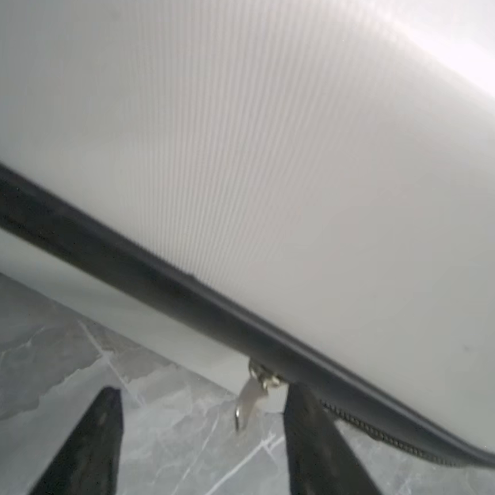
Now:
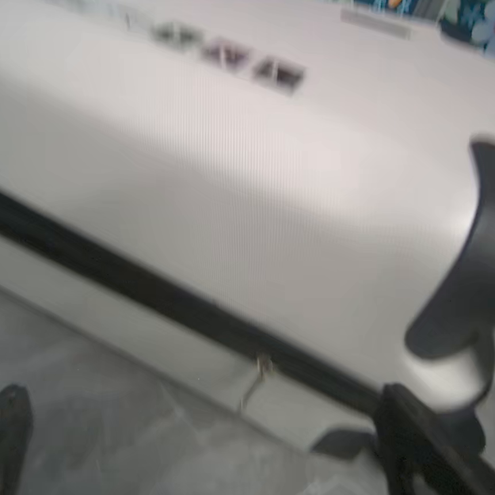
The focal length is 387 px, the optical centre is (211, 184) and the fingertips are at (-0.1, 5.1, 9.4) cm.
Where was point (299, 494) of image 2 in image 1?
[252, 451]
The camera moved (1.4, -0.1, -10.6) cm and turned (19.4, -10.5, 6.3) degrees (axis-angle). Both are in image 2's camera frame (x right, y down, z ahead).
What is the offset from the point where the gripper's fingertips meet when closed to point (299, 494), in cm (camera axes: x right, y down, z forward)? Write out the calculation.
Same point in image 1: (252, 451)
Lens distortion: small
Without the rotation = (252, 451) rotated by (-19.4, 10.5, -6.3) degrees = (413, 729)
Shift in y = 729 − 494 = 235 px
Pixels from centre = 729 − 184 = 545 px
Depth = (focal length × move down − pixels from centre × move ahead) ÷ shift = (387 × (-0.1) − 545 × (-10.6)) ÷ 235 = (-38.7 − (-5777)) ÷ 235 = 5738.3 ÷ 235 = 24.4 cm
Right of the camera ≈ 5.6 cm
Down from the camera ≈ 18.3 cm
Offset = (right, down, depth) − fingertips = (5.6, 18.3, 24.4) − (-0.1, 5.1, 9.4) = (5.7, 13.2, 15.0) cm
Between the fingers? no
